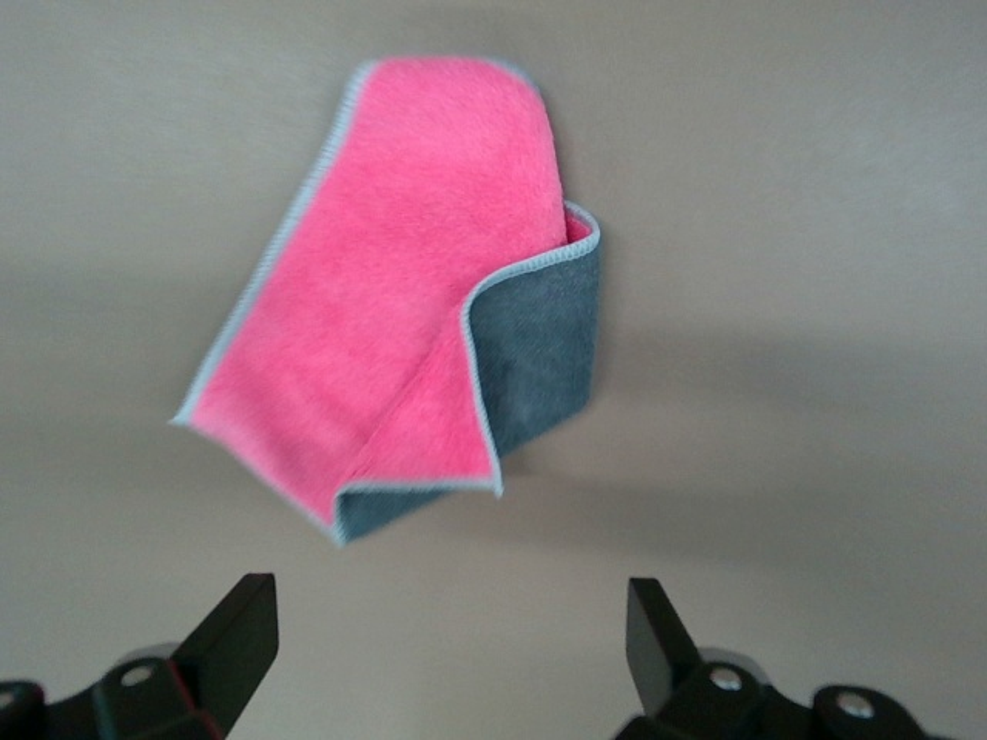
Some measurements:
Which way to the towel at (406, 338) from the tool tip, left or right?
The towel at (406, 338) is positioned to the gripper's left.
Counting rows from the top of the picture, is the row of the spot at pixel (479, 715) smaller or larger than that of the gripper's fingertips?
The row number is larger for the spot at pixel (479, 715).
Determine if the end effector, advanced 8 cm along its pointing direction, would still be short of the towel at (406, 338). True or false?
true
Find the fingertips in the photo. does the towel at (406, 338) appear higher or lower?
The towel at (406, 338) is higher in the photo.
